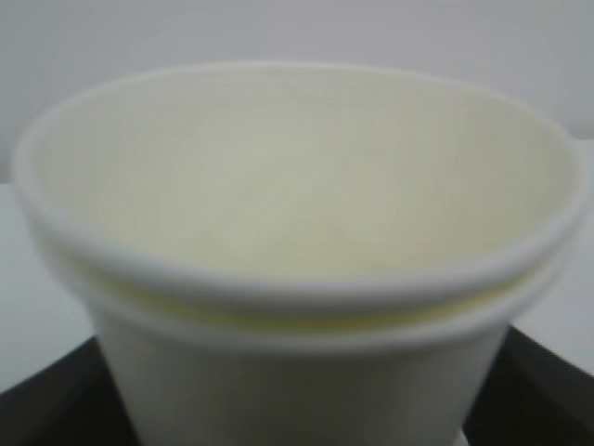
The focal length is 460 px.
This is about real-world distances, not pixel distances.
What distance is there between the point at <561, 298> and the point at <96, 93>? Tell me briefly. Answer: Close to 233 mm.
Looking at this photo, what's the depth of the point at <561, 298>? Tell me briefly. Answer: Depth: 160 mm.
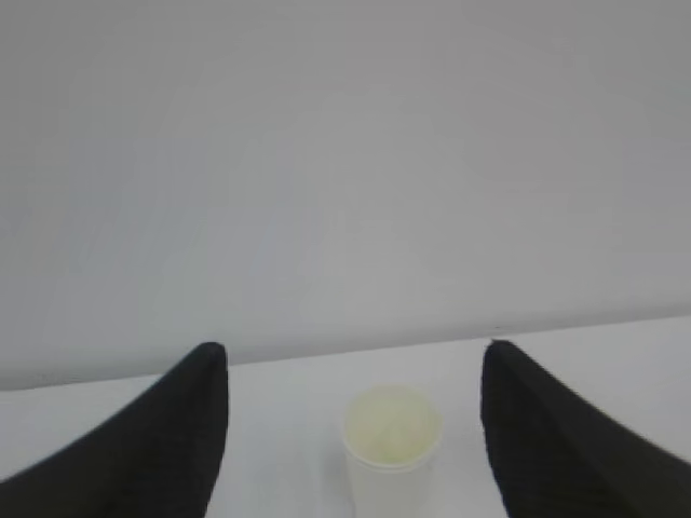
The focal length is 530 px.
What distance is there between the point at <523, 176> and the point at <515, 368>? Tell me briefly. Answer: Close to 417 mm.
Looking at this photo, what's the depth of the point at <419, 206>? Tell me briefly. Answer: Depth: 492 mm.
